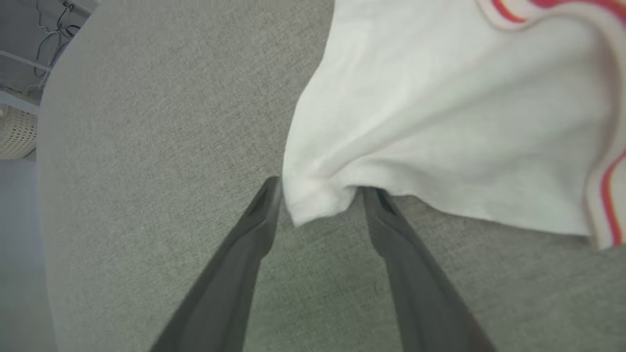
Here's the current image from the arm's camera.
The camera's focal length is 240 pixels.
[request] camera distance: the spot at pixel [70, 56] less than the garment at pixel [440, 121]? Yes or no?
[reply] no
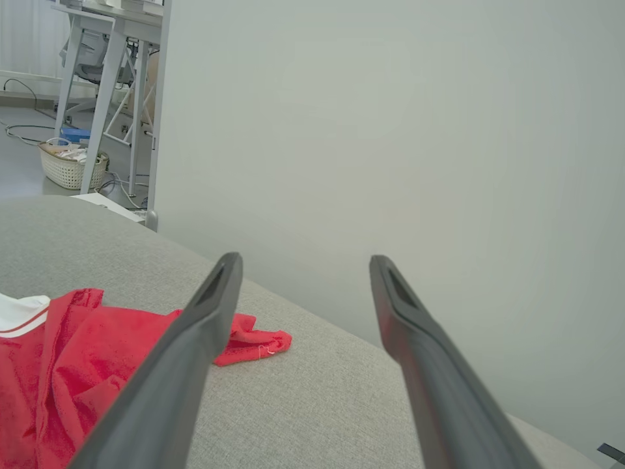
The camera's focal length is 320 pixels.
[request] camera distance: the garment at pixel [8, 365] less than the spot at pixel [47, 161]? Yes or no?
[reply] yes
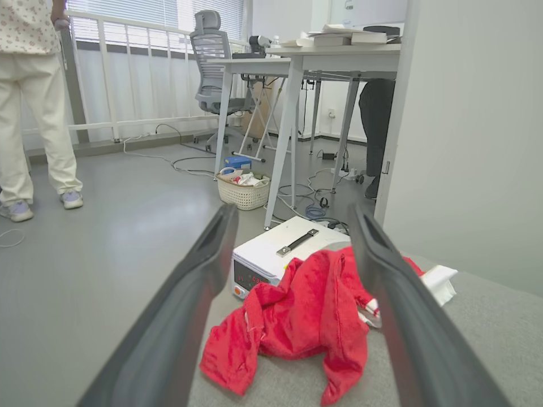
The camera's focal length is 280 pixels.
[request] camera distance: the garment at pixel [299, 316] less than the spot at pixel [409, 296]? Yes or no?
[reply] no
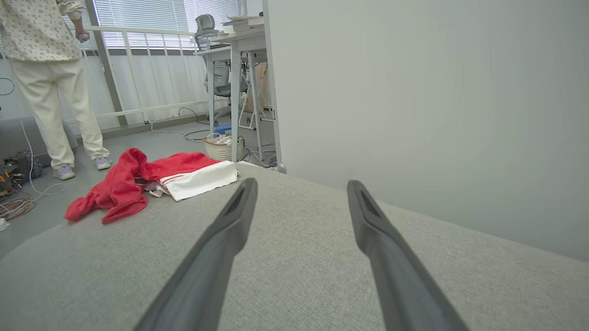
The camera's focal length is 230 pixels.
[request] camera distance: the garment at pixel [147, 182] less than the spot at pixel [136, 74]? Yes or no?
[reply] yes
